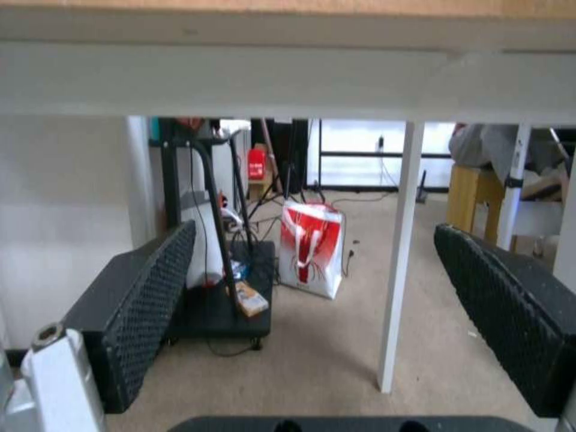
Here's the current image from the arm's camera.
The spot at (255, 341) and the small red-printed bag located at (312, 248): distance? (Unit: centimeters) Use a full sentence.
Answer: The distance from the spot at (255, 341) to the small red-printed bag located at (312, 248) is 41.5 centimeters.
How much distance separates the camera from the small red-printed bag located at (312, 248)? (Unit: centimeters) Use a full sentence.
Answer: In camera coordinates, the small red-printed bag located at (312, 248) has a depth of 135.1 centimeters.
Give the depth of the spot at (74, 234) relative to the camera. (Unit: centimeters) Use a full sentence.
Answer: The photo places the spot at (74, 234) at a depth of 89.6 centimeters.
Report the depth value at the spot at (118, 264). (Unit: centimeters) Use a full sentence.
Answer: The spot at (118, 264) is at a depth of 8.6 centimeters.
Give me the depth of the spot at (438, 39). (Unit: centimeters) Use a full sentence.
Answer: The distance between the camera and the spot at (438, 39) comes out to 20.0 centimeters.
Please report the distance between the lens and the spot at (147, 263). (Unit: centimeters) Use a full sentence.
Answer: The spot at (147, 263) sits 8.6 centimeters from the camera.
What is the depth value of the spot at (364, 200)? (Unit: centimeters) Use a full sentence.
Answer: The spot at (364, 200) sits 284.7 centimeters from the camera.
Range to the spot at (96, 292)? (Unit: centimeters) Use a full sentence.
Answer: The photo places the spot at (96, 292) at a depth of 7.6 centimeters.
